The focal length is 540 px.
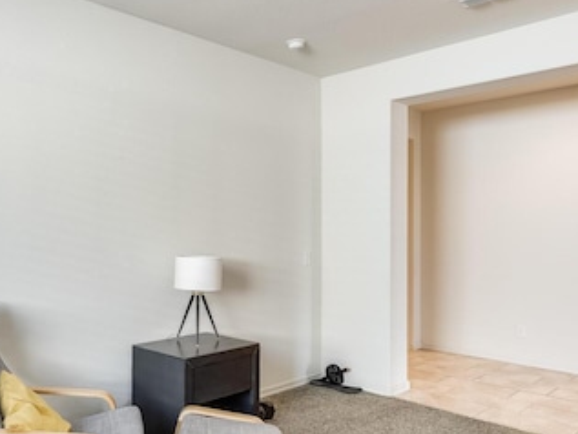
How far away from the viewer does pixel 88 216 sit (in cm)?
303

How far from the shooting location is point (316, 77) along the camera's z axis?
489 centimetres

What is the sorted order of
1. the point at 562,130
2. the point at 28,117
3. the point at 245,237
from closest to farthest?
1. the point at 28,117
2. the point at 245,237
3. the point at 562,130

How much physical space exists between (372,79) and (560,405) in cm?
287

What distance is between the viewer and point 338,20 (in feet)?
12.0

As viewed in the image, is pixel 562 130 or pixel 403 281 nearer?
pixel 403 281

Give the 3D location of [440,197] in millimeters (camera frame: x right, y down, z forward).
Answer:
(1592, -192, 6331)

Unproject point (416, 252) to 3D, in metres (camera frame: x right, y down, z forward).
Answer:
(1.38, 0.42, 6.45)

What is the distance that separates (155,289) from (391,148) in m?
2.23

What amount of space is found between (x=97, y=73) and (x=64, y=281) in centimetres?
126

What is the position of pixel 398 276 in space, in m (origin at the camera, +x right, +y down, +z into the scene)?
(0.85, 0.49, 4.60)

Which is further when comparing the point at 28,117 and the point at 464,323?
the point at 464,323

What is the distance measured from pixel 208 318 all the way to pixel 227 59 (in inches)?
75.1

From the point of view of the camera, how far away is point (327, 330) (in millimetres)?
4820

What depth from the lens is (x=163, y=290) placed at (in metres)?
3.49

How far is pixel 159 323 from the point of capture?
3.46 m

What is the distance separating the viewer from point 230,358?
10.7 feet

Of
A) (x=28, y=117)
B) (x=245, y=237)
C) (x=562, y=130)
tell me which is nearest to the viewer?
(x=28, y=117)

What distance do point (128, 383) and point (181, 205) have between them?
1232 millimetres

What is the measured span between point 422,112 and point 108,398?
5.02 m

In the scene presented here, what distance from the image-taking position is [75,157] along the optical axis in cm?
298

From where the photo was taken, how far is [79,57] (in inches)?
120
